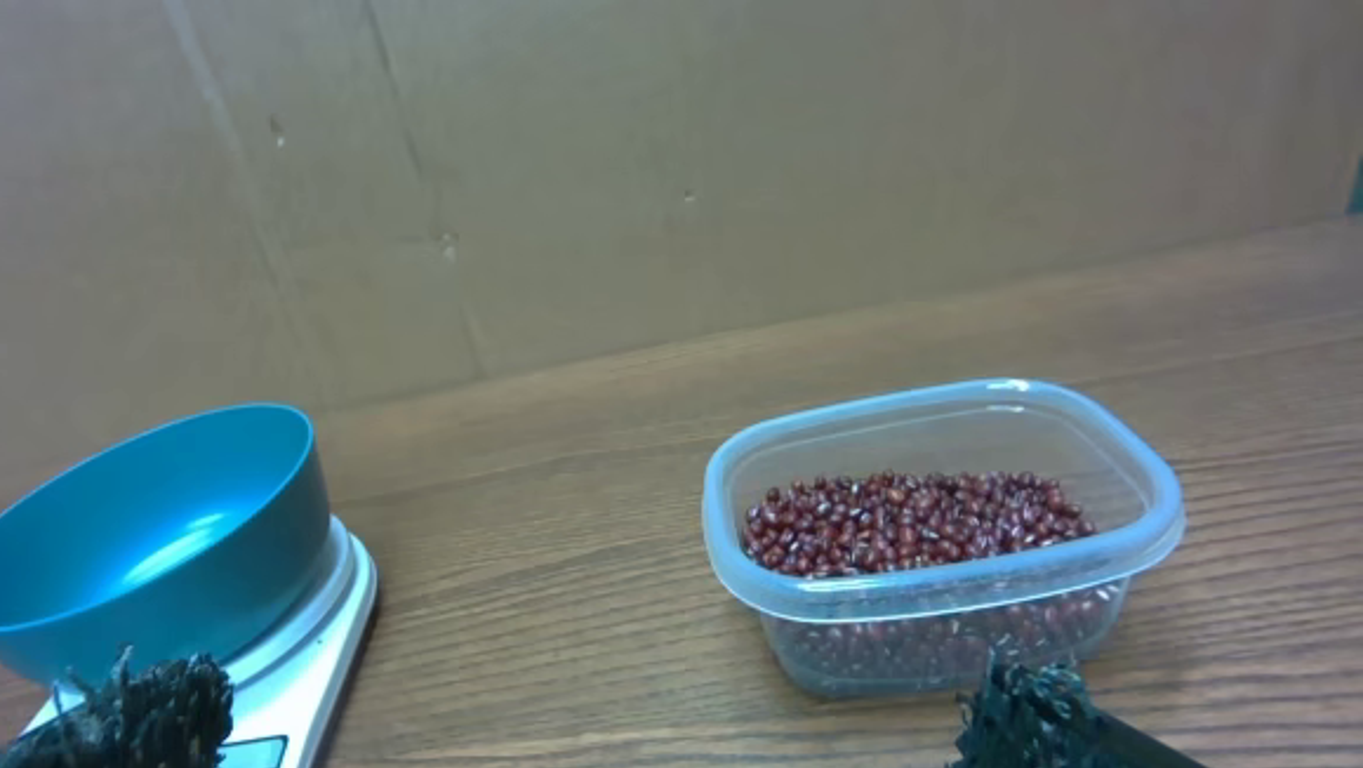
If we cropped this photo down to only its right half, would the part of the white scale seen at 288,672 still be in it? no
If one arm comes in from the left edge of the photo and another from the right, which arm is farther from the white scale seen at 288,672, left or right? right
